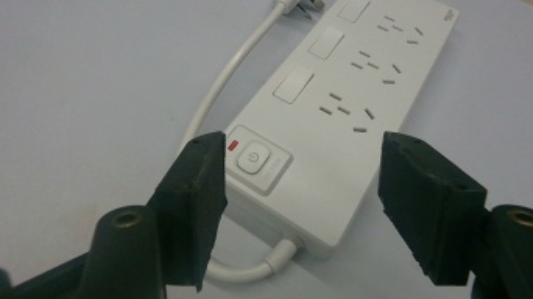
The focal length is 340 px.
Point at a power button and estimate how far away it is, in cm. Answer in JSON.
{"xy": [254, 162], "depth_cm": 18.4}
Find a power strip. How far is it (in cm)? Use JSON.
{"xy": [362, 83], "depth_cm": 21.8}
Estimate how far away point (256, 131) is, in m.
0.196
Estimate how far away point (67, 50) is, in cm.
25.3
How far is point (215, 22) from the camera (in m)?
0.276
